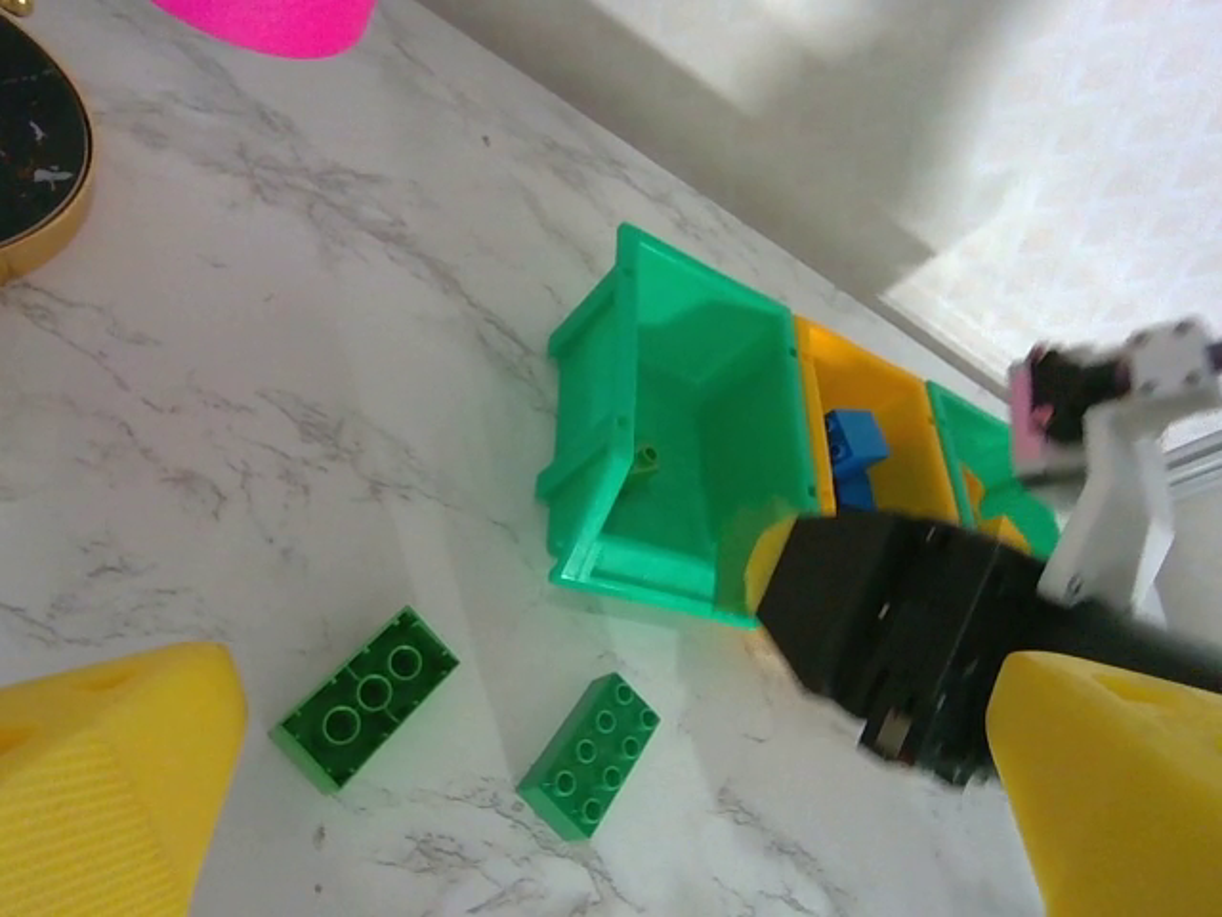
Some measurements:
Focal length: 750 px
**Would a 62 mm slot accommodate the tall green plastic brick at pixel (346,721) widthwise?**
Yes

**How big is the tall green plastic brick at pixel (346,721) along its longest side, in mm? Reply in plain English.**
My estimate is 65 mm.

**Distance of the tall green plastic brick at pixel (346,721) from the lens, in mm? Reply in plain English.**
About 266 mm.

